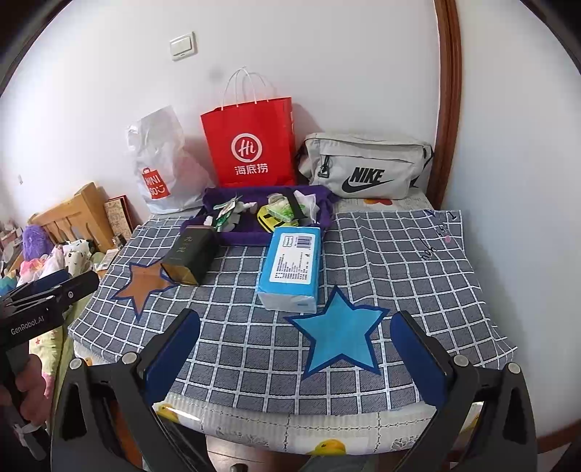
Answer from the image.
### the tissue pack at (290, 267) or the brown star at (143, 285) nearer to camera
The tissue pack, by the look of it.

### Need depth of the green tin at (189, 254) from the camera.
Somewhere near 39.7 cm.

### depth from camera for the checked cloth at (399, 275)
39.3 cm.

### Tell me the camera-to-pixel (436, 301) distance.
Roughly 33.9 cm.

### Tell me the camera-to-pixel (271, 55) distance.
Looks like 45.6 cm.

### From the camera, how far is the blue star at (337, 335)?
Looks like 32.0 cm.

